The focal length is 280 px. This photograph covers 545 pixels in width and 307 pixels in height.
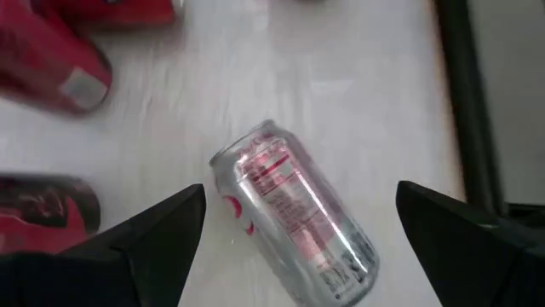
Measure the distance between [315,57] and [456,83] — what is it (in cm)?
13.1

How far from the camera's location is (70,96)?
0.596 feet

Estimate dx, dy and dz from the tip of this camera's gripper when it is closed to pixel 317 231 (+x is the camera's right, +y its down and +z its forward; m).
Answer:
(0.017, 0.028, 0.055)

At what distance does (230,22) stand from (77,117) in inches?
5.88

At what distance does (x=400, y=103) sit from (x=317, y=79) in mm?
78

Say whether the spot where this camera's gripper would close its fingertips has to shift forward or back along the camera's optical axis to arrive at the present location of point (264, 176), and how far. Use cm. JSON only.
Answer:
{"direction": "forward", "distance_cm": 6.0}

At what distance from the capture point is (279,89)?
0.239 metres

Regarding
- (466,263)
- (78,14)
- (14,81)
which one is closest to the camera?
(466,263)

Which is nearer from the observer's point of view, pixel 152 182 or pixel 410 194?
pixel 410 194

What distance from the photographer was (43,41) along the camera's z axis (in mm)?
145

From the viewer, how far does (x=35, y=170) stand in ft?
0.703

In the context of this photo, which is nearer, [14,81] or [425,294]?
[14,81]

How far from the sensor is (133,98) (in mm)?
227

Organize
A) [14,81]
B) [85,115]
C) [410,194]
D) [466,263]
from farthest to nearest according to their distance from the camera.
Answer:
[85,115] > [14,81] > [410,194] > [466,263]

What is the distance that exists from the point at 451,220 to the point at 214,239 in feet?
0.584

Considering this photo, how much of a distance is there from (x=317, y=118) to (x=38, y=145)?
0.225 m

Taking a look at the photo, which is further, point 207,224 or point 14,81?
point 207,224

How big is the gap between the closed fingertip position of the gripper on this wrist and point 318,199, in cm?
6.3

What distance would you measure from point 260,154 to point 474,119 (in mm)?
198

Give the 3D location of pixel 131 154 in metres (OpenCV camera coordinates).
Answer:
(-0.111, 0.001, 0.222)

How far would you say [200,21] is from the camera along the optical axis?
24.0 centimetres

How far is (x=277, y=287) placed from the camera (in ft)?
0.718

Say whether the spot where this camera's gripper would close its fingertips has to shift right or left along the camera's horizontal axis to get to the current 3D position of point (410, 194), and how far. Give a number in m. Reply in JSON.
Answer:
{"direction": "right", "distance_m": 0.038}

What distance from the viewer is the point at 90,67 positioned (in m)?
0.183

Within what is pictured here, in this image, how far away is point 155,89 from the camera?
0.230 metres

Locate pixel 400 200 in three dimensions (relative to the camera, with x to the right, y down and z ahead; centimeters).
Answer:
(4.9, 1.8, 10.4)

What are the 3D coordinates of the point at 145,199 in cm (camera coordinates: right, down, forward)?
(-9.9, 3.7, 21.9)
